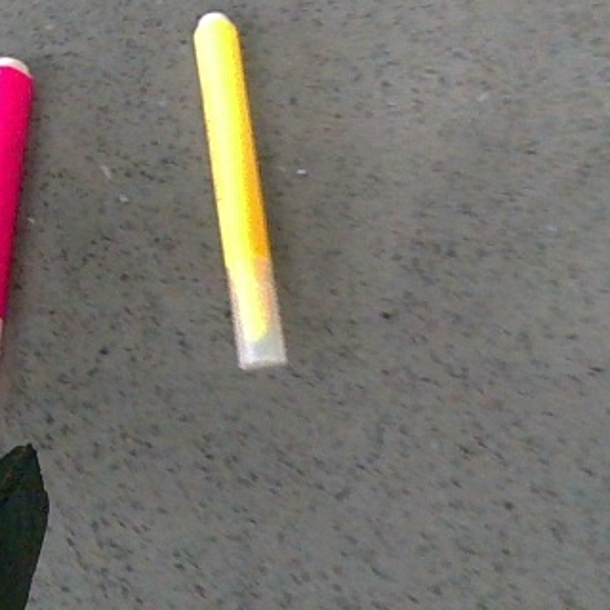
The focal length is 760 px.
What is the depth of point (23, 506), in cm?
9.4
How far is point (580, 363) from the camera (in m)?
0.245
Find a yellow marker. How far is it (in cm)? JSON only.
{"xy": [218, 54], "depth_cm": 27.4}
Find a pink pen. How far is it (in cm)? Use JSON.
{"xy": [10, 84], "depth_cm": 27.5}
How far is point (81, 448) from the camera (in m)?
0.250
